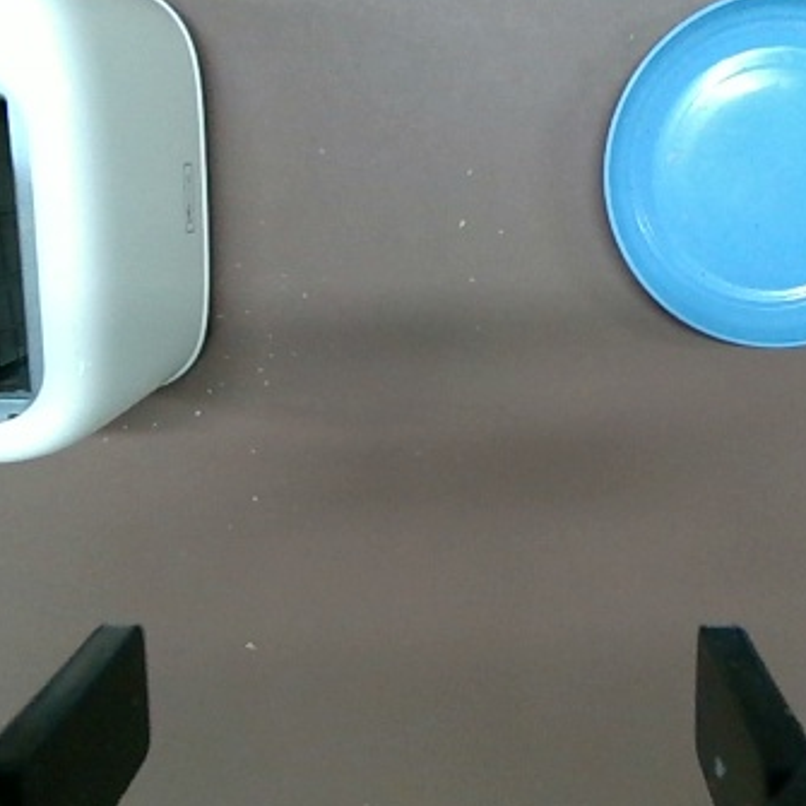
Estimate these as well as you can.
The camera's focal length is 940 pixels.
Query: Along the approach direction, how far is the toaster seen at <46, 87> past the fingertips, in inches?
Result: 8.9 inches ahead.
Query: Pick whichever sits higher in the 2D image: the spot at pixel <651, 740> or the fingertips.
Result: The fingertips are higher in the 2D image.
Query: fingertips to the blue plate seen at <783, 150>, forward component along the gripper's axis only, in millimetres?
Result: Roughly 375 millimetres ahead of the tips.
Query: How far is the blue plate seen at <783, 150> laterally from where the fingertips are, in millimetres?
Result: Probably 179 millimetres right.
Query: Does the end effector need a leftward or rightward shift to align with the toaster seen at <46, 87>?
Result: Easy: left.
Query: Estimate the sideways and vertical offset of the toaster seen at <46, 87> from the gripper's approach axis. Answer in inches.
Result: Move 6.7 inches left and 5.0 inches up.
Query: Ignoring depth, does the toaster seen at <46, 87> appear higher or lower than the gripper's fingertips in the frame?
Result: The toaster seen at <46, 87> is higher in the frame.
